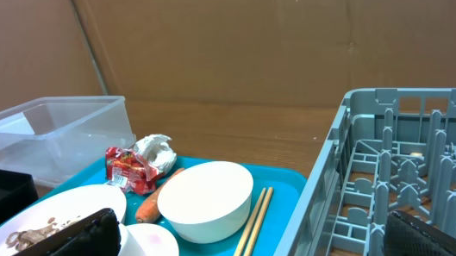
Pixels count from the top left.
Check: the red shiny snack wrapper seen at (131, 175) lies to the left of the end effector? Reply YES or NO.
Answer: YES.
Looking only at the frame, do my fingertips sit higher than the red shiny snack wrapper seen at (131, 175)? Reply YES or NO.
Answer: NO.
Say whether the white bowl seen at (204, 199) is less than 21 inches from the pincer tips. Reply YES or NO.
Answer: YES.
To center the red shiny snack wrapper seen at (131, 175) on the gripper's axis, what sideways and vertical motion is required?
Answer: To line the gripper up with the red shiny snack wrapper seen at (131, 175) in its own frame, it should move 19.7 centimeters to the left and 19.7 centimeters down.
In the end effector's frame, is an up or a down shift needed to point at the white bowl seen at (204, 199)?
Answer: To aim directly at the white bowl seen at (204, 199), the end effector must shift, in its own frame, down.
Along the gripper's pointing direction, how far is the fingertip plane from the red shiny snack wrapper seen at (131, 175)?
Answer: The gripper's remaining advance to be level with the red shiny snack wrapper seen at (131, 175) is 30.5 centimeters.
